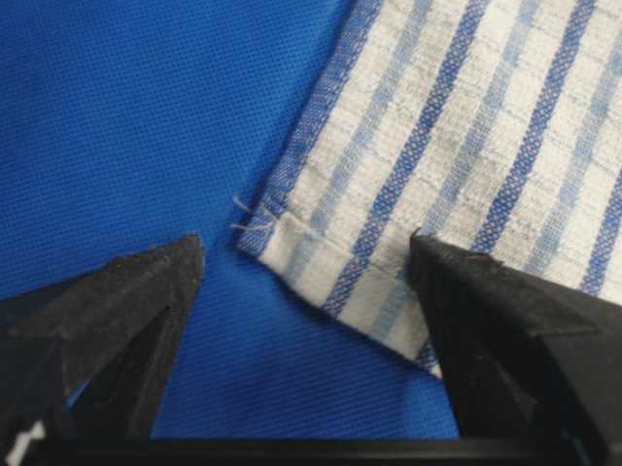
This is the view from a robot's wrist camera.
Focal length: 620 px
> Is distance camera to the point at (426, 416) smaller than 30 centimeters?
Yes
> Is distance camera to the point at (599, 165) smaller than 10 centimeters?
No
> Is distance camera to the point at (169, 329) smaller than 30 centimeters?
Yes
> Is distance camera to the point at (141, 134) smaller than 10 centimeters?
No
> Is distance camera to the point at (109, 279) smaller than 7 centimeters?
No
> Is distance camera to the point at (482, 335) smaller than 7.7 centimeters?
No
